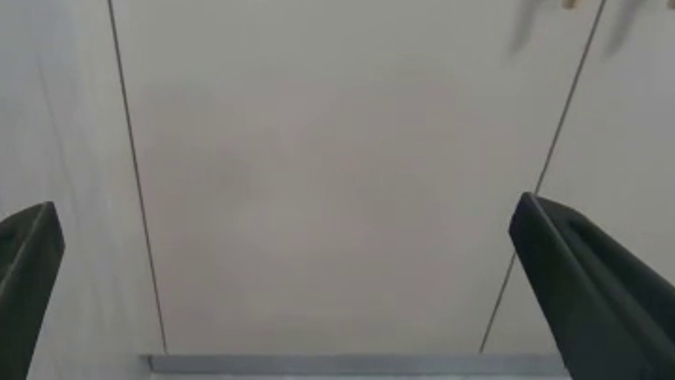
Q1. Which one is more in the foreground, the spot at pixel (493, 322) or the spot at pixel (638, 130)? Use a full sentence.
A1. Weighing the spot at pixel (493, 322) against the spot at pixel (638, 130) for camera distance, the nearer is the spot at pixel (638, 130).

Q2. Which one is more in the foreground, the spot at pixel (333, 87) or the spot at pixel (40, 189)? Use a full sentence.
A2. Weighing the spot at pixel (333, 87) against the spot at pixel (40, 189) for camera distance, the nearer is the spot at pixel (40, 189).

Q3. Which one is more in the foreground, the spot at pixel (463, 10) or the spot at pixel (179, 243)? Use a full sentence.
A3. Weighing the spot at pixel (463, 10) against the spot at pixel (179, 243) for camera distance, the nearer is the spot at pixel (463, 10).

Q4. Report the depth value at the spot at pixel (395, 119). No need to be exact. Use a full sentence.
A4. The spot at pixel (395, 119) is at a depth of 568mm.

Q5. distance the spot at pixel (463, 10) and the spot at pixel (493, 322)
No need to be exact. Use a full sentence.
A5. The segment joining the spot at pixel (463, 10) and the spot at pixel (493, 322) has a length of 393mm.

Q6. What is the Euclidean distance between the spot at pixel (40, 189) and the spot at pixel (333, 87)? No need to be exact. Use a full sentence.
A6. The real-world distance between the spot at pixel (40, 189) and the spot at pixel (333, 87) is approximately 258mm.

